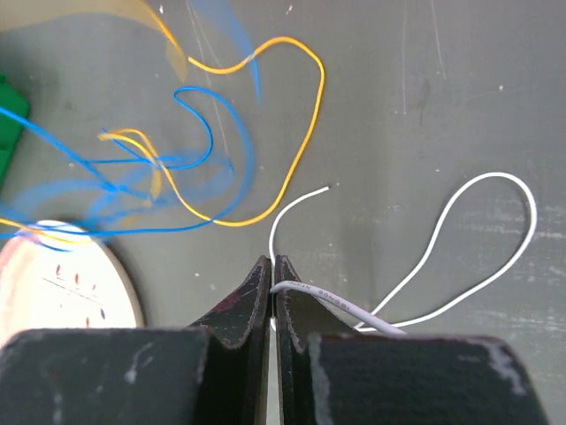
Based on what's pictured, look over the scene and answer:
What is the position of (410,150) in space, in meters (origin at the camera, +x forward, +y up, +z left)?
(0.201, 0.038, -0.074)

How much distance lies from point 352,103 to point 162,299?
206 millimetres

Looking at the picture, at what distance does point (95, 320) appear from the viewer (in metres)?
0.298

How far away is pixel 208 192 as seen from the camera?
258mm

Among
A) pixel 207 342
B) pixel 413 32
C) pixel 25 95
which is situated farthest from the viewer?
pixel 25 95

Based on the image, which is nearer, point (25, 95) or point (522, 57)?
point (522, 57)

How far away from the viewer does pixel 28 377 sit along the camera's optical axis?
3.1cm

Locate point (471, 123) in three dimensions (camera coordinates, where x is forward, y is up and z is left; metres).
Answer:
(0.188, 0.050, -0.103)

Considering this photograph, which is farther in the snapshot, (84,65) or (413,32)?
(84,65)

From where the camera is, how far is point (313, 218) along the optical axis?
22.5cm

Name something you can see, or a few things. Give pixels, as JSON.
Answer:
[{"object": "white cable", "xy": [324, 297]}]

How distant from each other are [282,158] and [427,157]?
91mm

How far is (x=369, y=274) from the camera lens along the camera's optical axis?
0.211 m

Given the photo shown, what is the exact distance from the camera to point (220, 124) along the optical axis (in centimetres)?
25.3

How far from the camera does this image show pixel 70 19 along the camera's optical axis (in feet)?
1.041

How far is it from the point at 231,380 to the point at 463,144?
190 mm

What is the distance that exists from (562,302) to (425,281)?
6.4cm

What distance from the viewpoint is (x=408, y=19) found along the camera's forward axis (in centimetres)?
20.0
